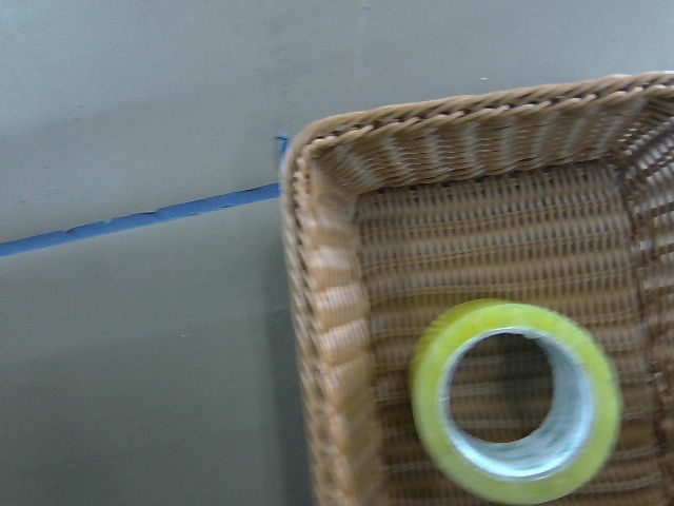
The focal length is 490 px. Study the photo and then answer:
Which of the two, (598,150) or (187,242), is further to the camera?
(187,242)

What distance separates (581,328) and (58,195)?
14.73 inches

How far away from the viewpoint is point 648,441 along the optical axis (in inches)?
11.77

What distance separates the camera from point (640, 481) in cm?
29.7

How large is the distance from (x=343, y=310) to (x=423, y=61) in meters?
0.18

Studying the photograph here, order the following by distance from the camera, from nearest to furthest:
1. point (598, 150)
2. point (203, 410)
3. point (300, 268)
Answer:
1. point (300, 268)
2. point (598, 150)
3. point (203, 410)

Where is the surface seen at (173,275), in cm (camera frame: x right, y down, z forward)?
(-11.7, 1.4, 34.8)

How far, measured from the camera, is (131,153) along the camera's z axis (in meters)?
0.35

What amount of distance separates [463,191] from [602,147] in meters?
0.09

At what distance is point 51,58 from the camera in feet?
1.19

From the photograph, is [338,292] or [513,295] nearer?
[338,292]

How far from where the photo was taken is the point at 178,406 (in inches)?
13.57

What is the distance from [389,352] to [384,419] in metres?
0.04

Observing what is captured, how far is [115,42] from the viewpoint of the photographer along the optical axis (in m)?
0.36

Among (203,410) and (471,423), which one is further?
(203,410)

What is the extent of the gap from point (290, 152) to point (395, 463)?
0.684 ft

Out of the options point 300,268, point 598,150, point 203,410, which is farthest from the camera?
point 203,410

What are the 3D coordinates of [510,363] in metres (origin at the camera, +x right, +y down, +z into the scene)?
(0.112, 0.070, 0.319)

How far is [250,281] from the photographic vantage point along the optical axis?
343 millimetres

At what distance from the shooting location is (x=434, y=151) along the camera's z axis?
29.4 centimetres

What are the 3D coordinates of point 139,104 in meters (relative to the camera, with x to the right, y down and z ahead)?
(-0.143, -0.109, 0.355)

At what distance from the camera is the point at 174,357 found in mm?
346

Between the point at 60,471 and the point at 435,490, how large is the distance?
266 mm
